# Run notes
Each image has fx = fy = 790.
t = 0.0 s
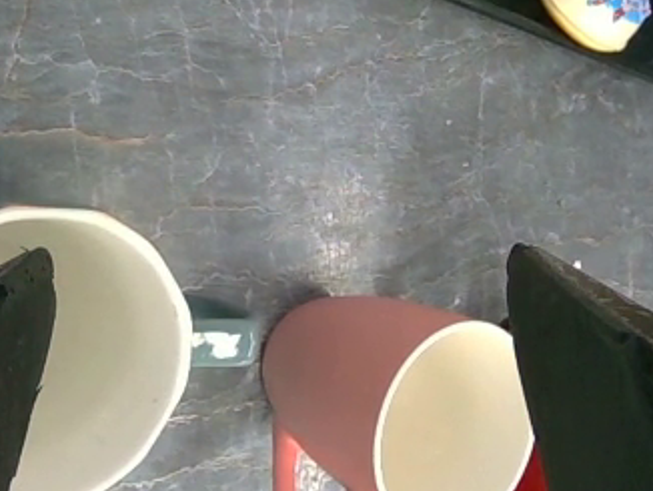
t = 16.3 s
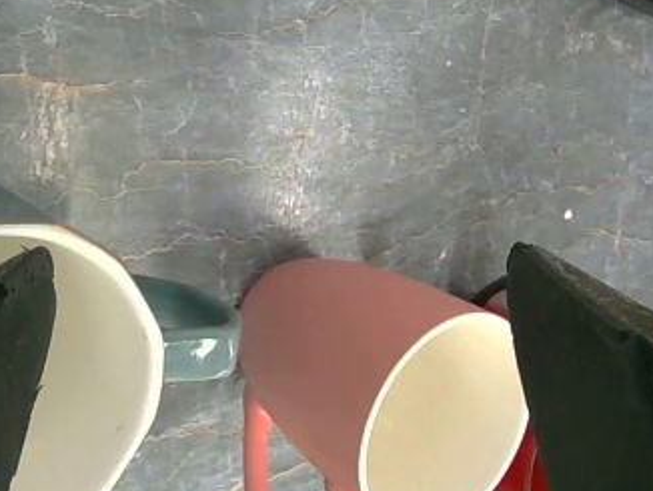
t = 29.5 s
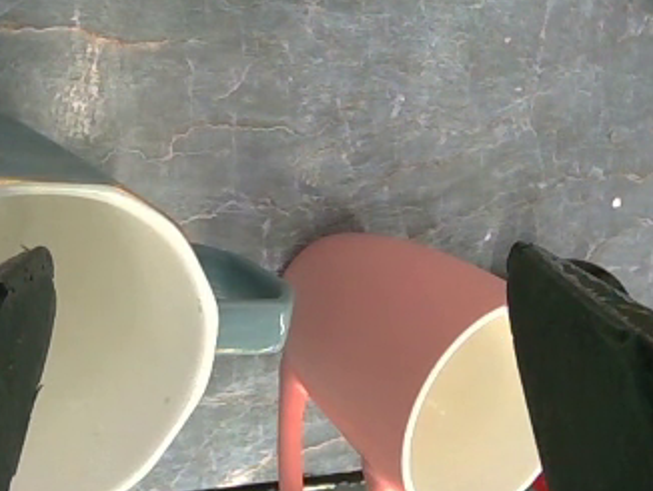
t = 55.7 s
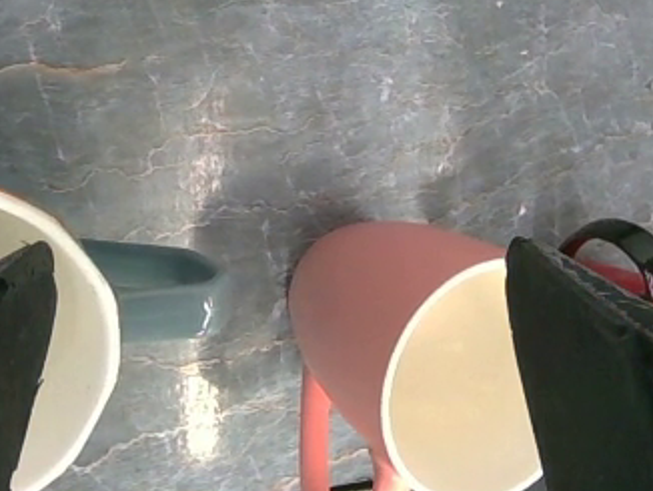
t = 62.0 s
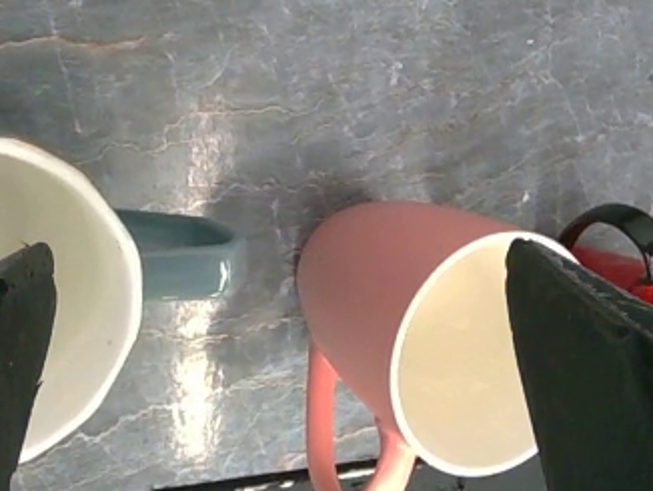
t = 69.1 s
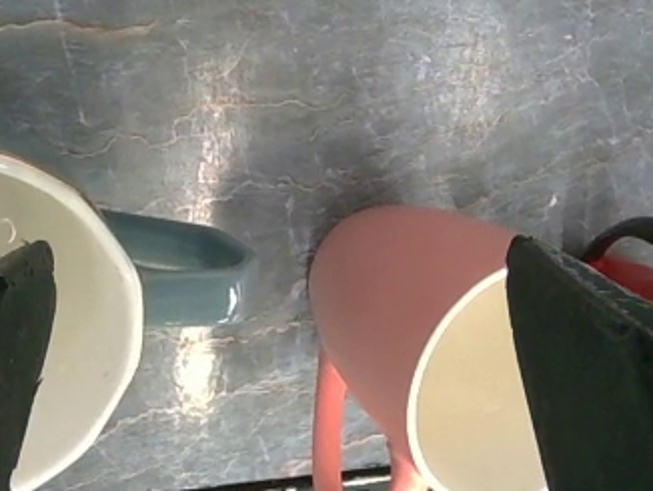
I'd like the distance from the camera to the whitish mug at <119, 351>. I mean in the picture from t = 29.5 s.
0.193 metres
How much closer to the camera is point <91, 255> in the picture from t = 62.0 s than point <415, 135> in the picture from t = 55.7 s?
0.138 metres
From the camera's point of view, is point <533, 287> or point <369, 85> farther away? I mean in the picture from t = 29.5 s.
point <369, 85>
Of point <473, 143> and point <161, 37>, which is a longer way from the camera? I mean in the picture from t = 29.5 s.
point <473, 143>
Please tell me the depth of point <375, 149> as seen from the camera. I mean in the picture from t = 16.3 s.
0.360 metres
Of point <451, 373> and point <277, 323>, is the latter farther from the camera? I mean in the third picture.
no
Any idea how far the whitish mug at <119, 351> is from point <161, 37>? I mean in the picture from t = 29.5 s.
0.124 metres
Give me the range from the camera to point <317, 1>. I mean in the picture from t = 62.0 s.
0.313 metres
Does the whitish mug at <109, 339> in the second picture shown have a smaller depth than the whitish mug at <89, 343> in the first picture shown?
yes
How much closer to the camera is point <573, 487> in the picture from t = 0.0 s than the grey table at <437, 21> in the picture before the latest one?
0.220 metres
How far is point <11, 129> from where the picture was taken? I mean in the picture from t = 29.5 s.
0.220 metres
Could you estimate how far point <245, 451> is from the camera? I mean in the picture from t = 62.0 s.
0.349 metres
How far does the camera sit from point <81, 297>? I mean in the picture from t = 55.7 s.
0.189 metres
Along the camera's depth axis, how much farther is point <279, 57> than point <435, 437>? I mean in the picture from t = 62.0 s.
0.046 metres
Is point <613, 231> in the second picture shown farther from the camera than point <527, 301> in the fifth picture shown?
yes
